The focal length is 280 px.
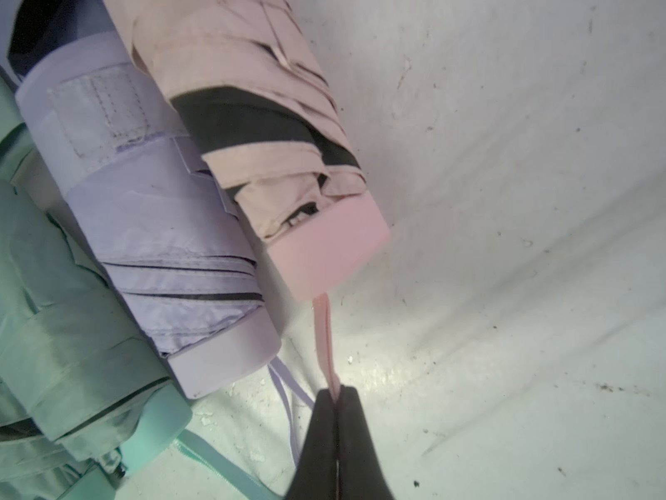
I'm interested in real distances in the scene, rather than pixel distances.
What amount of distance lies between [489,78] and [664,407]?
0.501ft

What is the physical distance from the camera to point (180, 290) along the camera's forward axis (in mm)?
126

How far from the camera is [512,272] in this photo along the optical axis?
12.7 centimetres

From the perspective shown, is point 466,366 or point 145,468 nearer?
point 466,366

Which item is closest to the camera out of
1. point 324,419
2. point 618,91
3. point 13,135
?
point 324,419

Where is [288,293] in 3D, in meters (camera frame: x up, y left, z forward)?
(-0.021, 0.024, 0.150)

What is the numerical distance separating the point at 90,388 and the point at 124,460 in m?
0.040

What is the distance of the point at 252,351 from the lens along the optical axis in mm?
132

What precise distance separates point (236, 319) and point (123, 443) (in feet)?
0.274

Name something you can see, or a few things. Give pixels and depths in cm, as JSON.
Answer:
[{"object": "pink umbrella", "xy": [251, 142], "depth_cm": 8.1}, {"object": "lilac umbrella", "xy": [147, 226], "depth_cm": 12.2}]

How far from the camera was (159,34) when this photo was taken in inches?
3.17

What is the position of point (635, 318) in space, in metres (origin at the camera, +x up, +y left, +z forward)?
(-0.027, -0.130, 0.119)

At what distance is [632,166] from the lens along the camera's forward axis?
114 mm

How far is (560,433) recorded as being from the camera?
0.131m

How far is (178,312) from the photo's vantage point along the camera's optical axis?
5.05 inches

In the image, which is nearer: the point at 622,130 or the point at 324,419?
the point at 324,419

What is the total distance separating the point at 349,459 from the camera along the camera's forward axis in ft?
0.216

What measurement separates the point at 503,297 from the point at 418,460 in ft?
0.292
